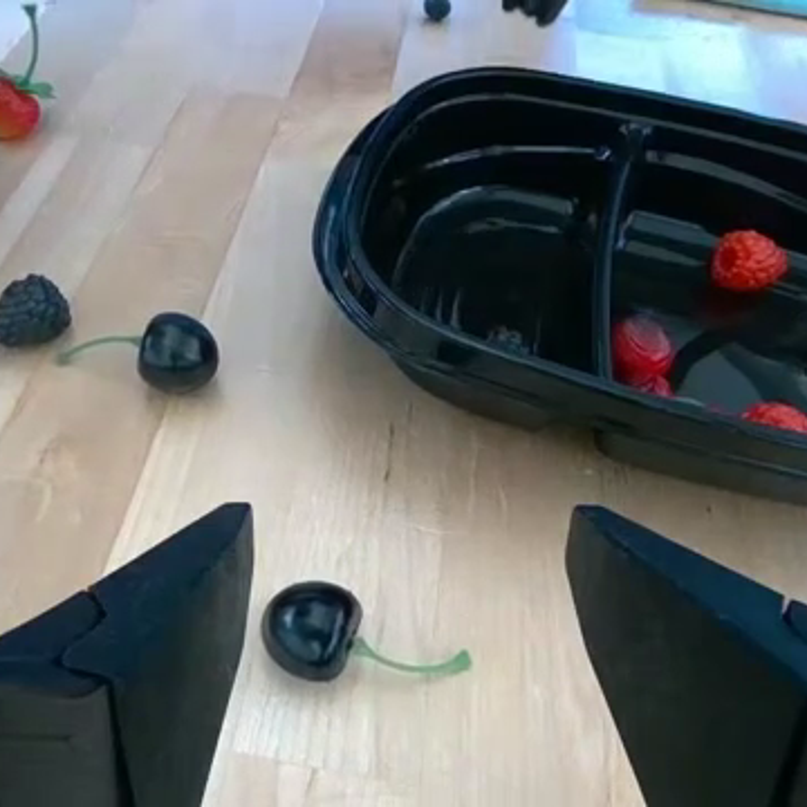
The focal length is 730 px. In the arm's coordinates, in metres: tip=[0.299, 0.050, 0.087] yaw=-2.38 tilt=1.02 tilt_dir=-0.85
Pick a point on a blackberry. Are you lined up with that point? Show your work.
Blackberry: pixel (32, 310)
Where the gripper would land if lowered vertically: (367, 720)
Offset right in the picture ≈ -0.110 m
Offset up in the picture ≈ 0.121 m
Picture right, in the arm's axes = (cos(yaw), sin(yaw)) = (cos(-2.38), sin(-2.38)) = (-0.724, -0.690)
Picture up, in the arm's axes = (-sin(yaw), cos(yaw)) = (0.690, -0.724)
Move = offset right × picture right + offset up × picture up = -0.110 × (-0.724, -0.690) + 0.121 × (0.690, -0.724) = (0.163, -0.012) m
New position = tip + move = (0.299, 0.050) + (0.163, -0.012) = (0.462, 0.038) m
Length of the move = √(0.163² + (-0.012)²) = 0.163 m
Lined up (within 0.02 m)? 0.163 ≥ 0.02, so no
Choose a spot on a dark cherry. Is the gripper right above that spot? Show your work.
Dark cherry: pixel (310, 628)
Where the gripper would land if lowered vertically: (367, 720)
Offset right in the picture ≈ -0.015 m
Offset up in the picture ≈ 0.017 m
Picture right, in the arm's axes = (cos(yaw), sin(yaw)) = (cos(-2.38), sin(-2.38)) = (-0.724, -0.690)
Picture up, in the arm's axes = (-sin(yaw), cos(yaw)) = (0.690, -0.724)
Move = offset right × picture right + offset up × picture up = -0.015 × (-0.724, -0.690) + 0.017 × (0.690, -0.724) = (0.023, -0.002) m
New position = tip + move = (0.299, 0.050) + (0.023, -0.002) = (0.322, 0.048) m
Length of the move = √(0.023² + (-0.002)²) = 0.023 m
Lined up (within 0.02 m)? 0.023 ≥ 0.02, so no
